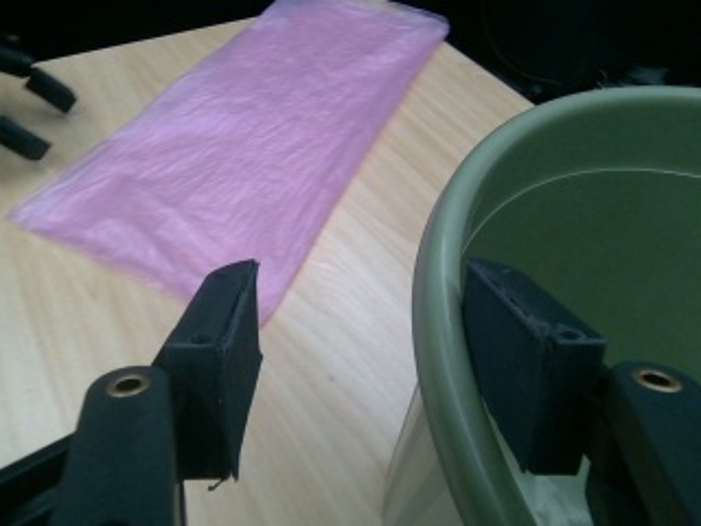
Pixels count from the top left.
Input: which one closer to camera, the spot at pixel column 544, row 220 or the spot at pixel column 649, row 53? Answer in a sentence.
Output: It looks like the spot at pixel column 544, row 220 is nearer.
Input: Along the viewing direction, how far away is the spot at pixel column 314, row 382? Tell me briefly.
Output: 0.300 metres from the camera.
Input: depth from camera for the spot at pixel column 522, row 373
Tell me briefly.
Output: Close to 0.079 metres.
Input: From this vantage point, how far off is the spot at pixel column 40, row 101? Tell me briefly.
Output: Maybe 0.437 metres.
